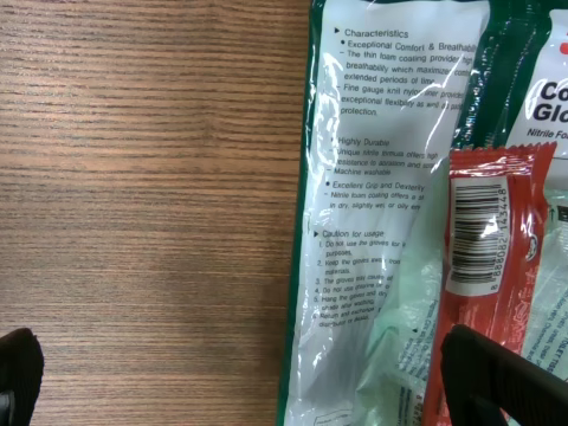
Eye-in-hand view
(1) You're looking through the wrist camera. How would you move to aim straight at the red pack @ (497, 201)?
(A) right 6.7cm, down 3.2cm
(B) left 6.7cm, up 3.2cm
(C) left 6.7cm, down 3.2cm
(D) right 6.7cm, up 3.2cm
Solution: D
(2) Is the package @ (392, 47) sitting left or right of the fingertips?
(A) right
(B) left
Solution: A
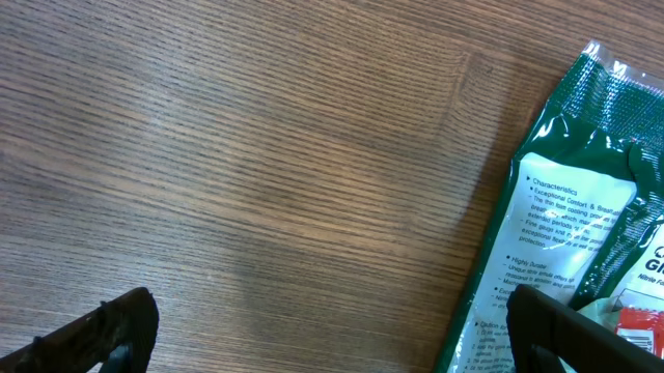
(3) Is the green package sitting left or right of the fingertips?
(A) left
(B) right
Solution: B
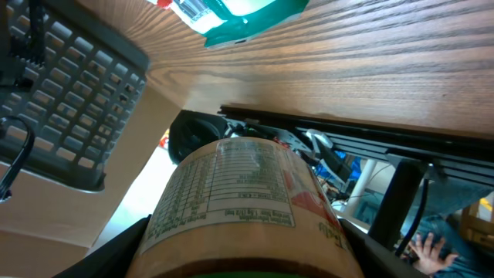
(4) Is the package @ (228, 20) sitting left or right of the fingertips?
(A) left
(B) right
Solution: A
